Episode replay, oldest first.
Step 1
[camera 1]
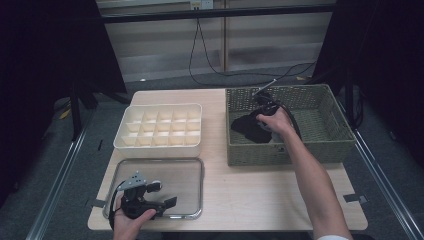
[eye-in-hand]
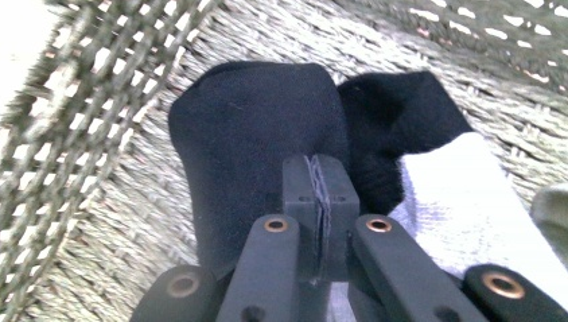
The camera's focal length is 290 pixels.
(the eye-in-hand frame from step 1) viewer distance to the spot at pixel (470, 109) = 13 centimeters
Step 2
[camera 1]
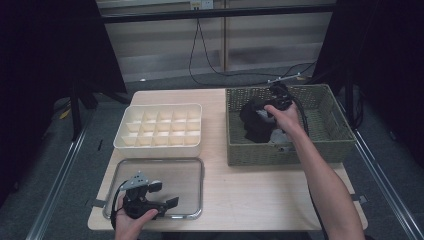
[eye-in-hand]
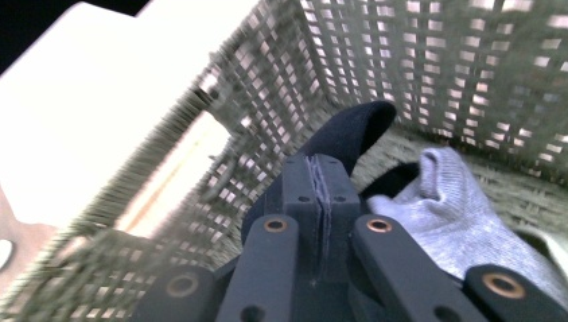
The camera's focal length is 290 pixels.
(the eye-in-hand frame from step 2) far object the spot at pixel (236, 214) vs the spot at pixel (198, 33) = The spot at pixel (198, 33)
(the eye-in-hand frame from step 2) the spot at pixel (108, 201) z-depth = 14 centimeters
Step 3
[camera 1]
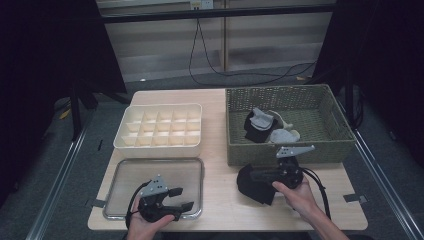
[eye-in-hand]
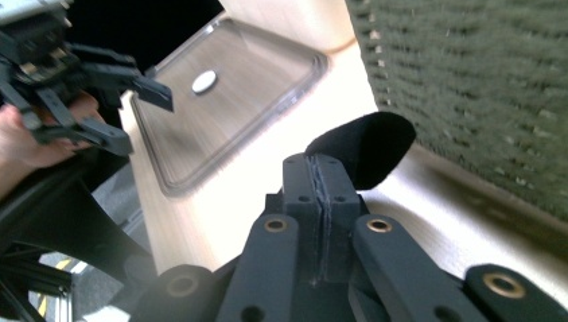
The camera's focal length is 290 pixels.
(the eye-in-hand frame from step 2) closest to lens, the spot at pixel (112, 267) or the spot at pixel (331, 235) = The spot at pixel (331, 235)
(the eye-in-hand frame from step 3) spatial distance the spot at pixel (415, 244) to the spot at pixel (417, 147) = 14 centimeters
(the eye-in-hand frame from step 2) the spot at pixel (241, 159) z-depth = 20 centimeters
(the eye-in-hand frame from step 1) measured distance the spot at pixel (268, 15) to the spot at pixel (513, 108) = 12 centimeters
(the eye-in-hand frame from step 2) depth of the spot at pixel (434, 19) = 14 centimeters
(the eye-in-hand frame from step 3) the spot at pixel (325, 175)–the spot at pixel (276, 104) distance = 19 centimeters
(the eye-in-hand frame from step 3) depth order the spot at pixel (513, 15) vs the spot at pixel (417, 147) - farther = The spot at pixel (417, 147)
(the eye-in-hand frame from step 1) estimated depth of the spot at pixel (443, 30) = 13 centimeters
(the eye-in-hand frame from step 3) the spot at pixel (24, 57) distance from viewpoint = 23 centimeters
